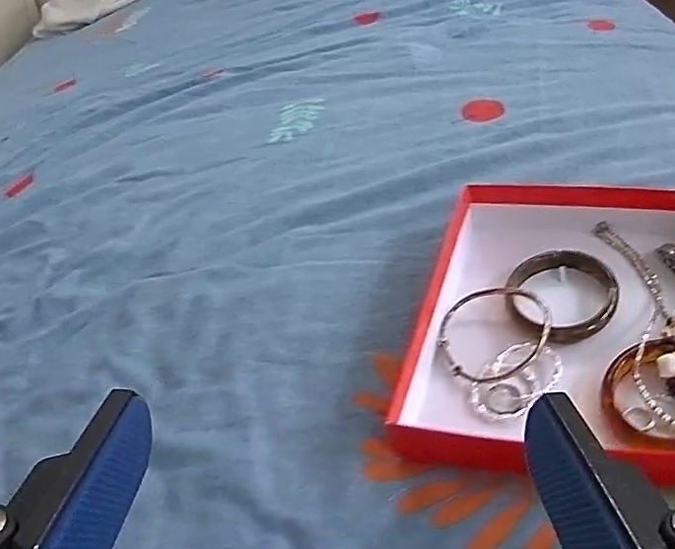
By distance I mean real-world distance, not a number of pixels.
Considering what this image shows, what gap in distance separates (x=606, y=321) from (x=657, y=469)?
0.11 meters

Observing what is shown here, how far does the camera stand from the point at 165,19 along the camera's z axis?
1.16 meters

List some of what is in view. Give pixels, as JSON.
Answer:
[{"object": "clear beaded bracelet", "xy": [513, 386]}, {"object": "brown bangle", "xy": [564, 294]}, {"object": "thin metal bangle", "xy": [495, 328]}]

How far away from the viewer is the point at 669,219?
1.234ft

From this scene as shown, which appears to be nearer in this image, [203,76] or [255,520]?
[255,520]

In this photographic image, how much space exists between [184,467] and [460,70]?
536mm

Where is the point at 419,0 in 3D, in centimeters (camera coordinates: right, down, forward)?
(13.2, -43.8, 90.0)

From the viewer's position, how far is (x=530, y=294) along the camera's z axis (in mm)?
362

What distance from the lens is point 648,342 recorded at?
0.31m

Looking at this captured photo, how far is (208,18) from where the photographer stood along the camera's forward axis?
1.07m

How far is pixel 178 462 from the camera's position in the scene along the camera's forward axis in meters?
0.34

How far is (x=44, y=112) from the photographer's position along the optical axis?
86.6cm

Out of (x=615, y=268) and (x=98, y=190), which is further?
(x=98, y=190)

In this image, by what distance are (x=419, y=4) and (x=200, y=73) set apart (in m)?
0.36

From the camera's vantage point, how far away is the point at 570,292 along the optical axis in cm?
37.4

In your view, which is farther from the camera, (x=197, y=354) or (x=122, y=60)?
(x=122, y=60)

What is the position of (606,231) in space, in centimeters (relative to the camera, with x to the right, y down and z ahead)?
(19.1, -2.9, 40.1)

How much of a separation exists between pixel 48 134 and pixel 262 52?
0.33 meters
